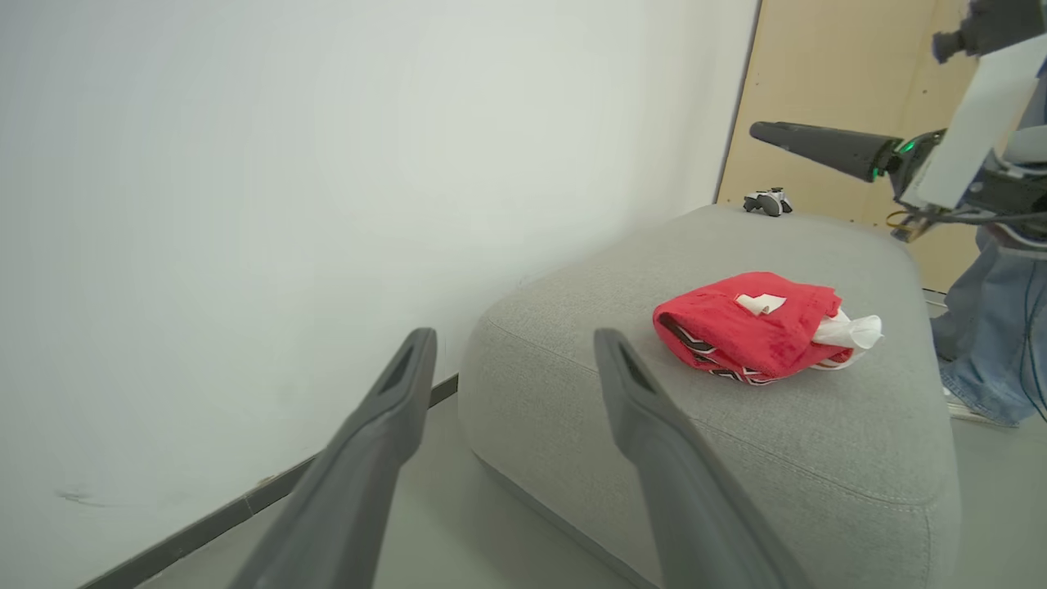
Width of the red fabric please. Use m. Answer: 0.172 meters
